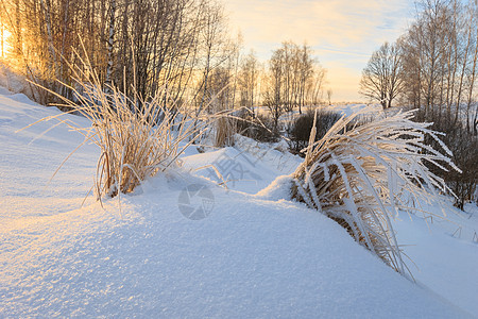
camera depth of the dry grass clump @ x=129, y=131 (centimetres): 153.0
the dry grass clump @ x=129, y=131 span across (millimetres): 650
